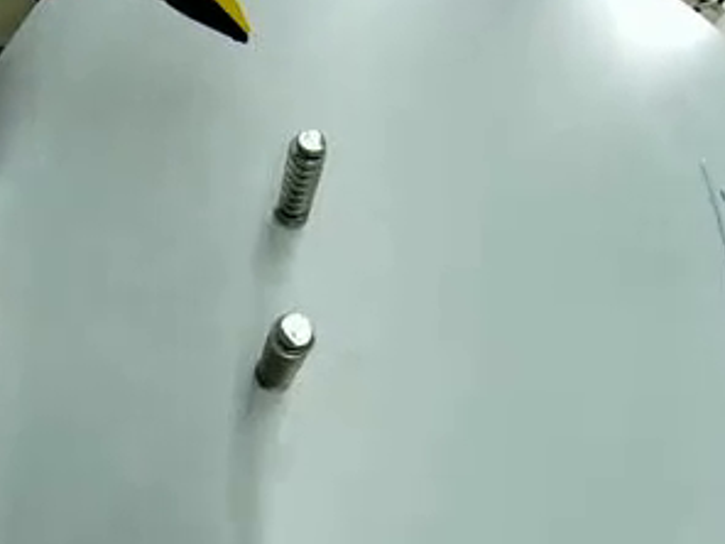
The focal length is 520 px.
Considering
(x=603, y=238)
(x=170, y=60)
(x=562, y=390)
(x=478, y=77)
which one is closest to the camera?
(x=562, y=390)

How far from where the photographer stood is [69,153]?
9.53 inches

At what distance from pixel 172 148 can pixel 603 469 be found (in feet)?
0.954

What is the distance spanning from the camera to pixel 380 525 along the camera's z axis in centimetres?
20.7

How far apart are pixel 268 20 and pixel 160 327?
0.230 m

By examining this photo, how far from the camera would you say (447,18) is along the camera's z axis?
38.4 cm

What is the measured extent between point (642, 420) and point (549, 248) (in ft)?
0.384

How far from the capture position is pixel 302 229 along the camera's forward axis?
0.846 ft

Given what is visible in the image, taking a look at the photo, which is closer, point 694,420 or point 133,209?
point 133,209

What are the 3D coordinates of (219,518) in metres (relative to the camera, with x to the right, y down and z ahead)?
(-0.056, 0.100, 0.189)

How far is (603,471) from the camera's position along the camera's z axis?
0.252 metres

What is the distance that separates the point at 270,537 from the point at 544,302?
0.633 feet

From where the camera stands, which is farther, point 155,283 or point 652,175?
point 652,175

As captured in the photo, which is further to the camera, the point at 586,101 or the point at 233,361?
the point at 586,101

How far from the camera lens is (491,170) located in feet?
1.036

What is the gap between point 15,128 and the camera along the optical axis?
24.1cm

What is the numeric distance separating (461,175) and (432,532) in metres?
0.198

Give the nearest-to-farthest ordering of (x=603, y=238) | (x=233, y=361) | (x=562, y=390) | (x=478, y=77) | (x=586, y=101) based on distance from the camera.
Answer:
(x=233, y=361) < (x=562, y=390) < (x=603, y=238) < (x=478, y=77) < (x=586, y=101)

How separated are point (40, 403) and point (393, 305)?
0.171 metres

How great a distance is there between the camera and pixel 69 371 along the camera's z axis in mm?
196

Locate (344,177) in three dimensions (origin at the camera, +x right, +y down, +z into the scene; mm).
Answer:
(-9, -51, 280)

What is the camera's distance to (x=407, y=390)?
0.237 m

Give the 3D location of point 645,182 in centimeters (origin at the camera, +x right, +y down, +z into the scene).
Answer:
(22.9, -7.9, 37.1)
